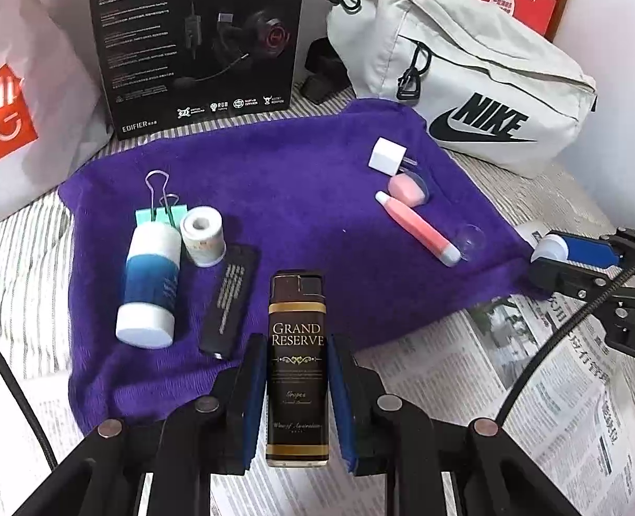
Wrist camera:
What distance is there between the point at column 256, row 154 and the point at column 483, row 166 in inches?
around 11.2 inches
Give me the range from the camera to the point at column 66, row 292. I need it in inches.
around 7.5 inches
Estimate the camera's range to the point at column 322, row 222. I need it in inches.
around 10.1 inches
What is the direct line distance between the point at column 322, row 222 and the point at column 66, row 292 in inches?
around 8.5 inches
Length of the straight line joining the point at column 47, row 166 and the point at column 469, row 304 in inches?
around 15.1 inches
